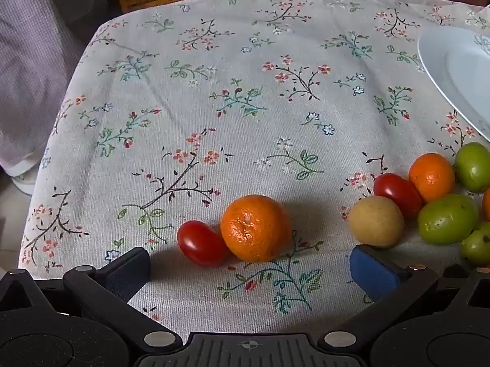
the orange @ [255, 226] width (real) (cm):
3.2
the cherry tomato @ [198, 241] width (real) (cm):
1.9
distance from camera to the orange @ [255, 226] (cm):
13.8
3D distance between the orange @ [255, 226] and the cherry tomato @ [198, 241] (cm):
3.0
real length of the cherry tomato @ [198, 241] (cm):
2.7
the cherry tomato @ [198, 241] distance from lens (cm):
14.5
